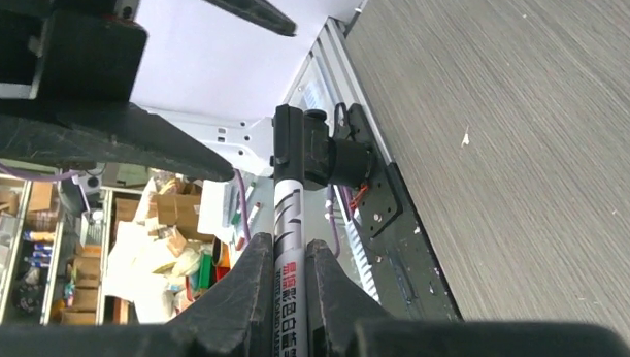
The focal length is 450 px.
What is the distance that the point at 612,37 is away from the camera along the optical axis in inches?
13.97

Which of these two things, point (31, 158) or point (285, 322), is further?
point (31, 158)

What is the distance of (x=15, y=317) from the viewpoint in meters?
3.421

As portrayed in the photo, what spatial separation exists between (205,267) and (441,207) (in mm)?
2734

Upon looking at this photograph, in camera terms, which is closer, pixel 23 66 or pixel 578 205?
pixel 23 66

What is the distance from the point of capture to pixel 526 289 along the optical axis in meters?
0.388

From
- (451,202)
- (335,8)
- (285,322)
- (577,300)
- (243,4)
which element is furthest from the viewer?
(335,8)

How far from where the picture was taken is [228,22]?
0.753 meters

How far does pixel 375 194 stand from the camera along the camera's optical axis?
586 mm

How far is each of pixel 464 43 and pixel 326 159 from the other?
0.202 m

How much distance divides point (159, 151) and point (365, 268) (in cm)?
44.8

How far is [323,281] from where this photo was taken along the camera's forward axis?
10.0cm

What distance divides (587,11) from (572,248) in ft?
0.642

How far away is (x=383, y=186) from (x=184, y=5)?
43.4cm

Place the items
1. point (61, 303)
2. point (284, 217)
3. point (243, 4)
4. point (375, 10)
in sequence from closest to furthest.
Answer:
point (284, 217), point (243, 4), point (375, 10), point (61, 303)

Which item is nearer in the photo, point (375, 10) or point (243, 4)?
point (243, 4)

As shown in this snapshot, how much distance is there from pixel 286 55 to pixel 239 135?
0.366m

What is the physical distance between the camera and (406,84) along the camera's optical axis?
577 millimetres

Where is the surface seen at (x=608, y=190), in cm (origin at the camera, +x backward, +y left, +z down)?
(-34.1, -22.2, 0.9)

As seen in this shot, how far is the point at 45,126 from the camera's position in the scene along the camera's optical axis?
0.560 feet

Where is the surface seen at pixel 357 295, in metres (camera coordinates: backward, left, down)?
(-0.092, -0.009, 0.024)

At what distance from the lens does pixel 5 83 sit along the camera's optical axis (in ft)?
0.615

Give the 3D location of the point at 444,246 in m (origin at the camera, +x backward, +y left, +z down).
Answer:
(-0.480, -0.139, 0.073)
